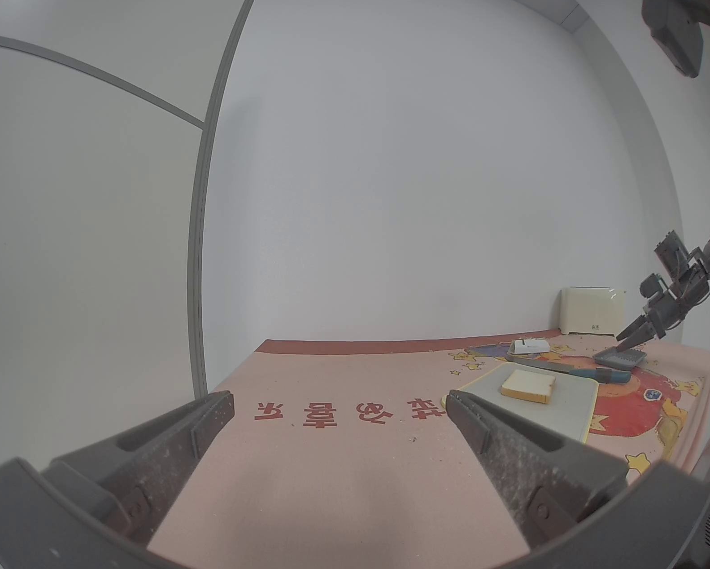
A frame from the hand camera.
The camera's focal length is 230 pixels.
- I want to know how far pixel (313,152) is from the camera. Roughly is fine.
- 640 millimeters.
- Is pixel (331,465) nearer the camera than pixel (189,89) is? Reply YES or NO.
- YES.
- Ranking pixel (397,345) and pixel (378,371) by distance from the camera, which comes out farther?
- Pixel (397,345).
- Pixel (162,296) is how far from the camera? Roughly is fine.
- 236 millimeters.
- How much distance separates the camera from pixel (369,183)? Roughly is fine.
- 659 millimeters.
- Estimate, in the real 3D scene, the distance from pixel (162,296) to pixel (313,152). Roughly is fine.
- 590 millimeters.
